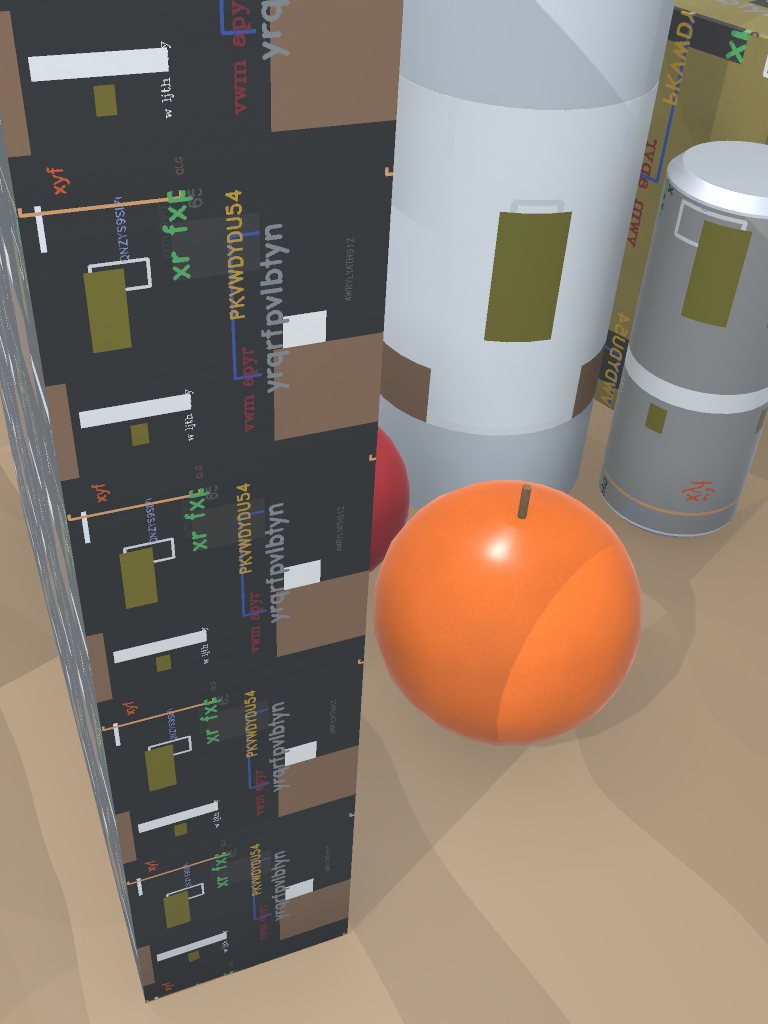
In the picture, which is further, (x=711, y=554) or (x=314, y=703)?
(x=711, y=554)

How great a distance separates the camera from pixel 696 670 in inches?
14.55

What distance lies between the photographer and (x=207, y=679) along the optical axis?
0.21 metres

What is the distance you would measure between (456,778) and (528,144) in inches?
7.38

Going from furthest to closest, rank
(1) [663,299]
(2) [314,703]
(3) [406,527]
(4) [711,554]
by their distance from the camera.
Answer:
(4) [711,554], (1) [663,299], (3) [406,527], (2) [314,703]

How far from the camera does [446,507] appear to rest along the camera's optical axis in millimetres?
321

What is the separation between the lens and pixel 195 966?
0.27 metres

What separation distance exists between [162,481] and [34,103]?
0.203 feet

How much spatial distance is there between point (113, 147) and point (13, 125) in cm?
1.2

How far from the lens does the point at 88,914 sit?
29.1 cm

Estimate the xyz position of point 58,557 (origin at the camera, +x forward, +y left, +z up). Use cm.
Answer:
(22.8, 6.6, -0.9)

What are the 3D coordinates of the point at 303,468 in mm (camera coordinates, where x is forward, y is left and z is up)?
(189, 13, 7)

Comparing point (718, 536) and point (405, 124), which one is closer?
point (405, 124)

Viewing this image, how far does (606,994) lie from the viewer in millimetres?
282

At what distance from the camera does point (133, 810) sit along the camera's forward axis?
0.23m

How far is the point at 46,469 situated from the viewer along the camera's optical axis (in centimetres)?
20.2

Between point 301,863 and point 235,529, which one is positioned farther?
point 301,863

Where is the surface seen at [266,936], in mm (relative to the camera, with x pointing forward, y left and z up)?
(276, 29, -104)

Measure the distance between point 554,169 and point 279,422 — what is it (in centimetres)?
19.1

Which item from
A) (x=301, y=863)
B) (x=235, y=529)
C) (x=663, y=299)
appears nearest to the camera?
(x=235, y=529)

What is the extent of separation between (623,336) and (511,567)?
198 millimetres

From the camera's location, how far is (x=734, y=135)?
39.0 cm

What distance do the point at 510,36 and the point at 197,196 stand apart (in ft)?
0.64
